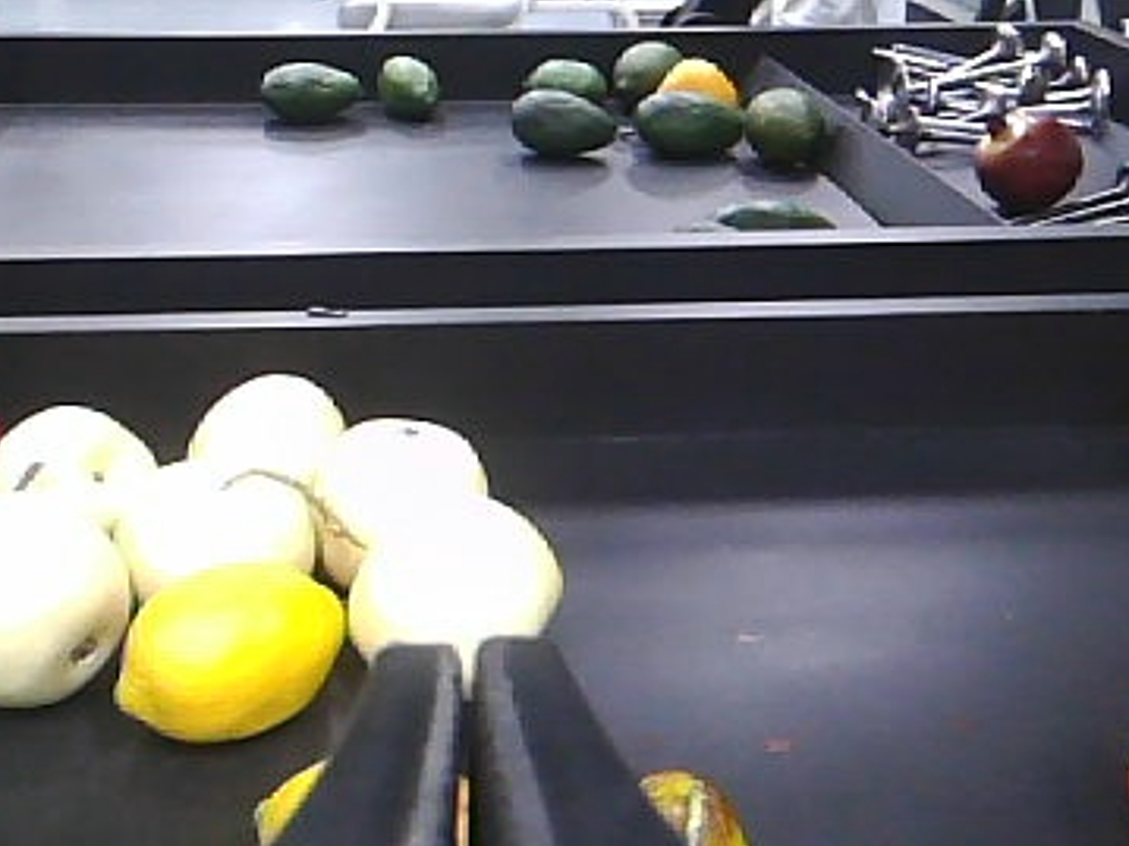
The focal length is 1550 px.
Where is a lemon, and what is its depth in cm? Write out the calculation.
Location: (234, 646)
Edge pixels: (124, 652), (338, 652)
Span in pixels = 338 - 124 = 214 px
Physical span ≈ 8.2 cm
Depth = focal length * physical span / span in pixels = 1550 * 8.2 / 214 = 59.4 cm
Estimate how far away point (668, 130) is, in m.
1.380
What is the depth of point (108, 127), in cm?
149.3
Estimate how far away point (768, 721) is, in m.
0.608
